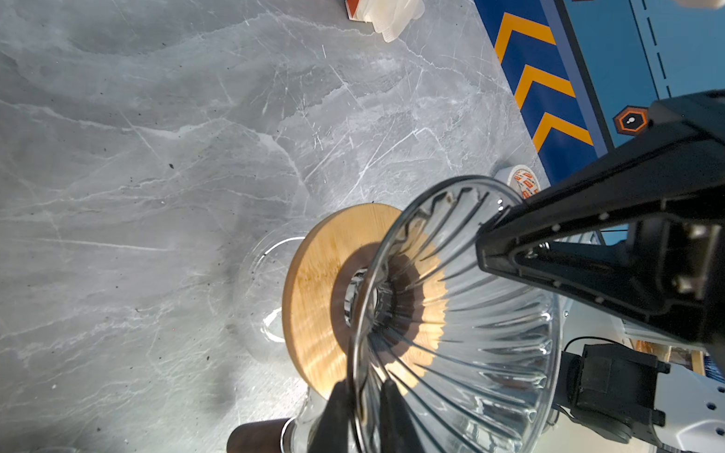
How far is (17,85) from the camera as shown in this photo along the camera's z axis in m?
0.182

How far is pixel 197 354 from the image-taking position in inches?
8.89

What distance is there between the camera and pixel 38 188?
0.185m

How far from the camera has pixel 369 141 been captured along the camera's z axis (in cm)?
32.0

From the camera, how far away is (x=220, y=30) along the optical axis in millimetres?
246

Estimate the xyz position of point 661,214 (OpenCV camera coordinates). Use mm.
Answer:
(96, -4, 99)

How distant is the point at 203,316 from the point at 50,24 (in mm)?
197

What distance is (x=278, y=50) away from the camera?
0.272m

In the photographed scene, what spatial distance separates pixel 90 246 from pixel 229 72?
151 mm

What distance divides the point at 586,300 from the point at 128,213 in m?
0.261

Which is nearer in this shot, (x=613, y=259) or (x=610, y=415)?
(x=613, y=259)

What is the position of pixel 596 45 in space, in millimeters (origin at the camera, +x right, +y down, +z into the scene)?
(331, -240, 434)

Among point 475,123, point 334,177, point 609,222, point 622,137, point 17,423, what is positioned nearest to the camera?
point 609,222

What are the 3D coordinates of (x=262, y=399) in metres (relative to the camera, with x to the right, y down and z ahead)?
(-0.078, 0.126, 0.249)

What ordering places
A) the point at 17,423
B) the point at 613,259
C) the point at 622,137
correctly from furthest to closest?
the point at 622,137 → the point at 17,423 → the point at 613,259

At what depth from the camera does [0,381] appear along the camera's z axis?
0.174 meters

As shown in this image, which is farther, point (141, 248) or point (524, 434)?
point (141, 248)

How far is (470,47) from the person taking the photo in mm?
424

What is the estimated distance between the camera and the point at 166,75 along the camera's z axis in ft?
0.736

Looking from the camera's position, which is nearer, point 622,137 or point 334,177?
point 334,177

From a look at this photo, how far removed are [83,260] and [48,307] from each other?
2.9 centimetres

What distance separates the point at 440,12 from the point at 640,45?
271 mm

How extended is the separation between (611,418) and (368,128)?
376 millimetres
